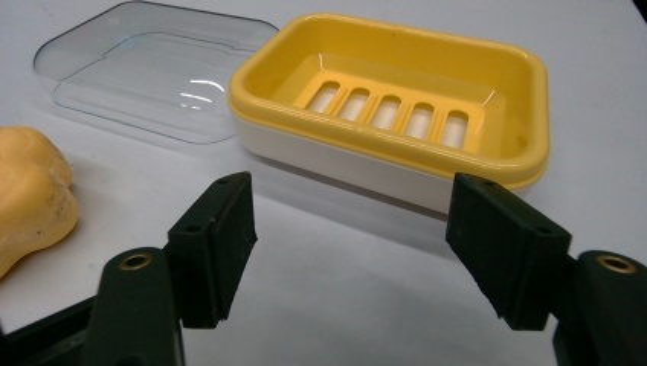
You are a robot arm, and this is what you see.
> Is the orange flower-shaped soap near column 29, row 199 more remote from the camera than the yellow soap dish near column 397, row 115?
no
> Is pixel column 264, row 311 more remote from the camera than pixel column 307, row 166?
no
> Is pixel column 276, row 278 more remote from the camera than pixel column 505, row 197?
yes
> Is pixel column 151, row 258 more remote from the camera than pixel column 299, row 141?
no
